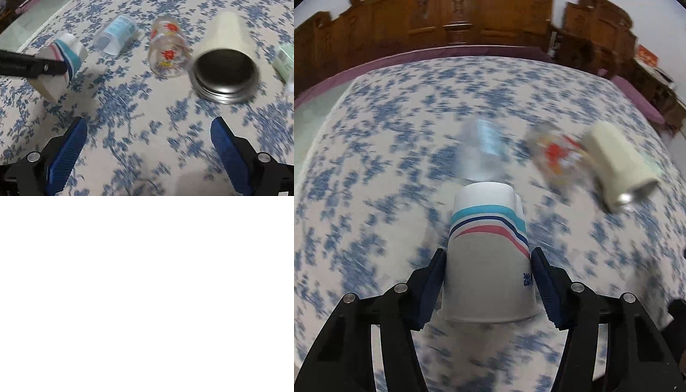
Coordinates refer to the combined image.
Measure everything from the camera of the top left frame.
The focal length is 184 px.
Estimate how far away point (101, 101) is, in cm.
28.1
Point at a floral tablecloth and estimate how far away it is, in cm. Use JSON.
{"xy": [137, 109], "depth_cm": 26.0}
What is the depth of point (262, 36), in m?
0.32
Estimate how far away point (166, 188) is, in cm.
17.6
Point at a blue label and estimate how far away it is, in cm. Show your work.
Location: (116, 35)
Endpoints: (112, 21), (130, 37)
Apparent size = sqrt((130 - 112)^2 + (37 - 21)^2) = 24 px
True size ≈ 4.6 cm
Distance = focal length * true size / apparent size = 184 * 4.6 / 24 = 35.3 cm
